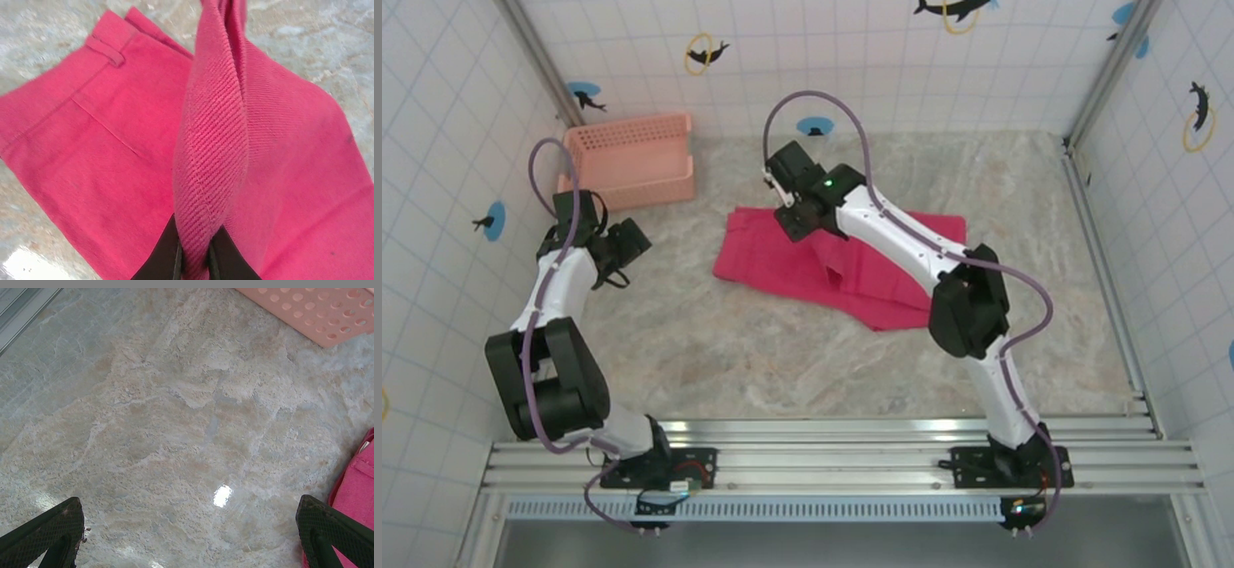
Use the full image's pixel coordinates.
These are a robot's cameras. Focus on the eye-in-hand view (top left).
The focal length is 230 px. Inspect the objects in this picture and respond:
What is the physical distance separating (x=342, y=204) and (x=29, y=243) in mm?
325

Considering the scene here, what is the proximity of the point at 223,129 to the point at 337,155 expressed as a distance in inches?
9.14

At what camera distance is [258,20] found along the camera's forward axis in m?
0.279

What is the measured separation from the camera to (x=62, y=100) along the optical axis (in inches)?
8.53

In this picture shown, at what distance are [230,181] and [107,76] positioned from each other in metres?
0.195

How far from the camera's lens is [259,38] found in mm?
275

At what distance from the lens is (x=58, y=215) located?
0.211 meters

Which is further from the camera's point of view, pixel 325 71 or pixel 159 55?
pixel 325 71

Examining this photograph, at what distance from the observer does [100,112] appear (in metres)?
0.228

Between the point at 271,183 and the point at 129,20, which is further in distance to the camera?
the point at 129,20

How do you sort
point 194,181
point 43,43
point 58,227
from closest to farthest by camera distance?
point 194,181
point 58,227
point 43,43

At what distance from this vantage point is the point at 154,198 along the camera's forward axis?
0.749 ft

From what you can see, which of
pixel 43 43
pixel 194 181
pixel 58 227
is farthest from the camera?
pixel 43 43

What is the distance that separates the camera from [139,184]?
22.8cm

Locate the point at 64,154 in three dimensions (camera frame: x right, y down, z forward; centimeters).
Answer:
(-11.9, 1.3, 21.7)

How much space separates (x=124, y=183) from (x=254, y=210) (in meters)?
0.125

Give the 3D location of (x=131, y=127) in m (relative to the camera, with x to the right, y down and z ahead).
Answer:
(-0.058, -0.014, 0.233)

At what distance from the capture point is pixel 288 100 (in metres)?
0.211

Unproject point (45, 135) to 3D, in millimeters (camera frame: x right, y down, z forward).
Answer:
(-134, -5, 212)

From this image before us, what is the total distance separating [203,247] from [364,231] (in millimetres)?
266

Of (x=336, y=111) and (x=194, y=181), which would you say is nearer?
(x=194, y=181)

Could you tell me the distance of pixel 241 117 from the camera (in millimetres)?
86

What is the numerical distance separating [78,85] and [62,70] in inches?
0.83
